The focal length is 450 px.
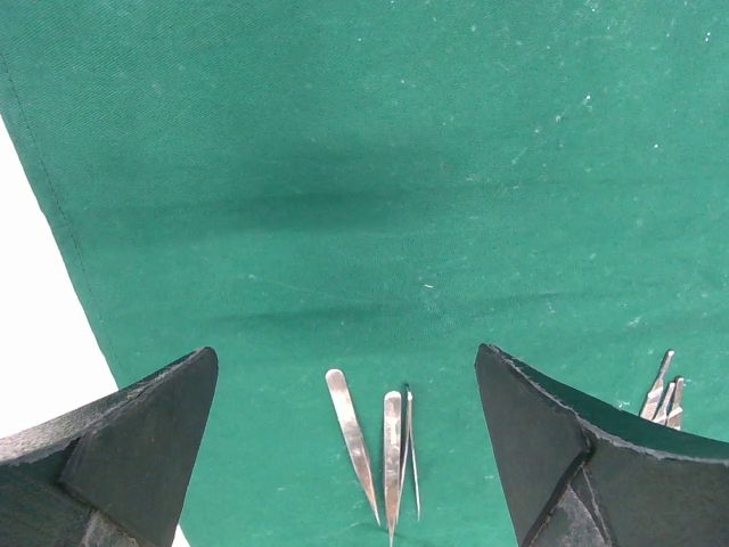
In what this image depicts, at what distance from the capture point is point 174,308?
210 millimetres

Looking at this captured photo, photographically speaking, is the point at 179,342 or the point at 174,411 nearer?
the point at 174,411

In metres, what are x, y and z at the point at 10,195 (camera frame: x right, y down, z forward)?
(-0.146, -0.033, 0.177)

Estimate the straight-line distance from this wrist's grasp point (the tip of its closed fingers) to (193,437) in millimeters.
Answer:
53

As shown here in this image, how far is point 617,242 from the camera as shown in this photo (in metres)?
0.215

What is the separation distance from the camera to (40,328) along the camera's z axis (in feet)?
0.690

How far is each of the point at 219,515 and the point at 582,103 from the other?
31.9cm

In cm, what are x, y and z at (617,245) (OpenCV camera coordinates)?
(12.0, -1.5, 21.6)

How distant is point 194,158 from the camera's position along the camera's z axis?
17.7 centimetres

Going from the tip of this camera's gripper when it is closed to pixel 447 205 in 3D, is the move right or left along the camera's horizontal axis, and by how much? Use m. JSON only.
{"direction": "right", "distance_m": 0.042}

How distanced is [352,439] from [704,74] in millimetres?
249

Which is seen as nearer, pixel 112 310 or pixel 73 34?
pixel 73 34

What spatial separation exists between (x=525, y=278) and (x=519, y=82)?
92 mm

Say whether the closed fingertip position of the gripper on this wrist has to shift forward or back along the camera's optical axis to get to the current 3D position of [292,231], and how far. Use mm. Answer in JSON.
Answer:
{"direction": "forward", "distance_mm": 49}

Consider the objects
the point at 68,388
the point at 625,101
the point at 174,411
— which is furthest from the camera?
the point at 68,388

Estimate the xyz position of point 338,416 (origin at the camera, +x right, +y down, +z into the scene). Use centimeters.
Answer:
(-1.9, 8.1, 25.7)

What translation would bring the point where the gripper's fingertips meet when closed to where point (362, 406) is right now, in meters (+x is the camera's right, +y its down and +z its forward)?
(0.003, 0.050, 0.107)

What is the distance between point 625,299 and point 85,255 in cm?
26.3

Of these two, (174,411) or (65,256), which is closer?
(174,411)

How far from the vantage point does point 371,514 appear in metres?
0.306

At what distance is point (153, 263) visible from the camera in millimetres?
197

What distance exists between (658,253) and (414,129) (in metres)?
0.141

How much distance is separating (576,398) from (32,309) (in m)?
0.231

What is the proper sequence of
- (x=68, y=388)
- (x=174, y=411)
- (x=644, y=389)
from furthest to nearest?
(x=644, y=389) → (x=68, y=388) → (x=174, y=411)

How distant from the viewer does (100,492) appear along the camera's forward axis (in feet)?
0.270

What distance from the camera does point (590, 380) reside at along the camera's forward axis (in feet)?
0.858

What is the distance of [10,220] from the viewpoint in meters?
0.183
